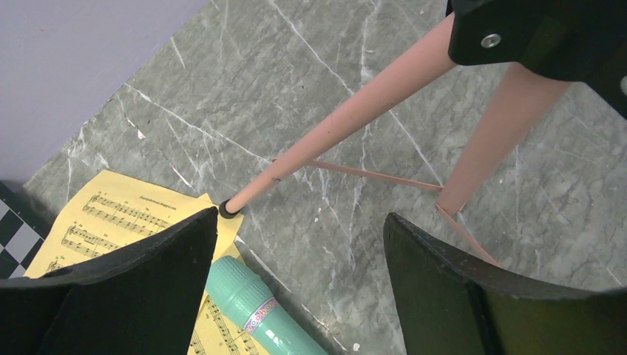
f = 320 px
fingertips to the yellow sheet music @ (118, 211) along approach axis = 11.7 centimetres
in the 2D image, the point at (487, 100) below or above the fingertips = Above
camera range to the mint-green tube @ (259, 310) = 27.5 centimetres
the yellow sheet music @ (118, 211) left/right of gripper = Left
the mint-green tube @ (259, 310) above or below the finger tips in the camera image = Below
